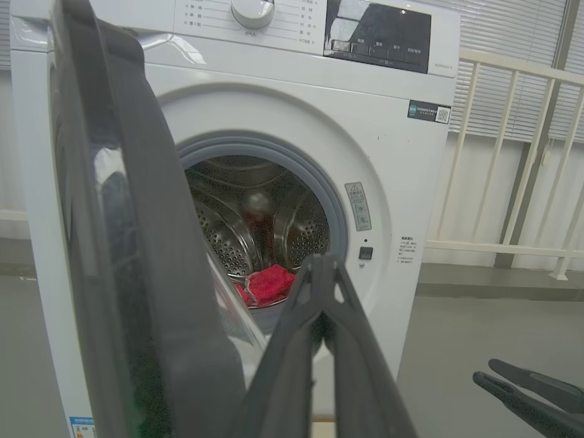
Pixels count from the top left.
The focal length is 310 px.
Can you tell how far point (538, 312) is from the camera? Answer: Depth: 128.1 centimetres.
is point (226, 227) behind point (29, 296) depth-wise
True or false? Answer: False
Relative to point (423, 190), how far back does point (559, 14) sit? Answer: Depth difference is 84.0 centimetres.
Of point (517, 107) and point (52, 418), which is a longer way from the camera? Answer: I'd go with point (517, 107).
need distance point (423, 190) to point (538, 312) Answer: My estimate is 133.8 centimetres.
Next, the distance between point (517, 107) and point (29, 296). Answer: Roughly 222.8 centimetres in a straight line.
Give the 3D distance separating point (52, 418) and point (226, 227). Answer: Roughly 59.3 centimetres in a straight line.
